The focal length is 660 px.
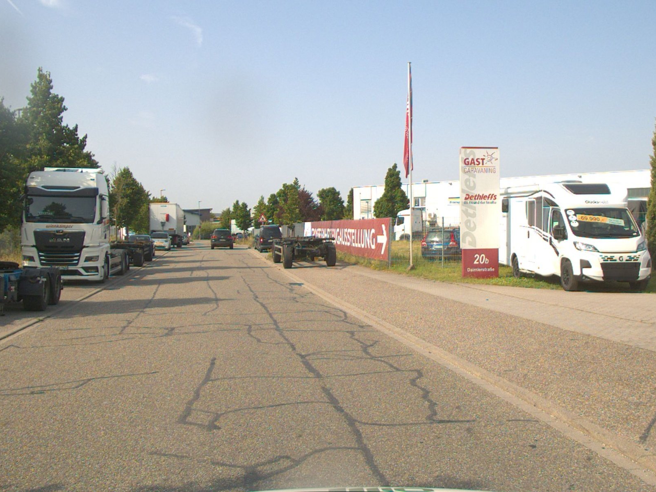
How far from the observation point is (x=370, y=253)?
3020 cm

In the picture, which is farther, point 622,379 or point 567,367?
point 567,367

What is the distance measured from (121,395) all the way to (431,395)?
10.4ft

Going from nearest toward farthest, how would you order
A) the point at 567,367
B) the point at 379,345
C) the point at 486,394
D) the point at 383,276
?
the point at 486,394 → the point at 567,367 → the point at 379,345 → the point at 383,276

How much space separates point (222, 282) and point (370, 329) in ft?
39.4

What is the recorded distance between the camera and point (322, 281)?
2273 cm

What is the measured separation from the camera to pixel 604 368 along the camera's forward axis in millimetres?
7448

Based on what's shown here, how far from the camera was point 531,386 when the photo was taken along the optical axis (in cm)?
683

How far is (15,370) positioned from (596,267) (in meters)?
13.0

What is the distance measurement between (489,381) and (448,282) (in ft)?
42.0

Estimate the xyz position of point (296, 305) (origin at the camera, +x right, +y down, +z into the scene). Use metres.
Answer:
(-0.74, 1.33, 15.52)

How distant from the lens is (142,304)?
16513 mm

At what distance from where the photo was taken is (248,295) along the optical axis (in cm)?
1812

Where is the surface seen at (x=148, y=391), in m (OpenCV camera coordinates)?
(-1.85, 1.43, 6.87)

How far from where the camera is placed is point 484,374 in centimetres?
761

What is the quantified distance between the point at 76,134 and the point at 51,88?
79.0 inches

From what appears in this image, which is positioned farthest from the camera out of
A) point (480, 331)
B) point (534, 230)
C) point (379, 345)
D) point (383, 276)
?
point (383, 276)

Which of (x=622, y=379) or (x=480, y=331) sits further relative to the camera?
(x=480, y=331)

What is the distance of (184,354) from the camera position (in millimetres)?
8942

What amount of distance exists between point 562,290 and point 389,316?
5.79m

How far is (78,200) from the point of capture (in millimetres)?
22121

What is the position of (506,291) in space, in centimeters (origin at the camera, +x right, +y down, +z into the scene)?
(445, 107, 1632)

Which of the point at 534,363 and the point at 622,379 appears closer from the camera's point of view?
the point at 622,379
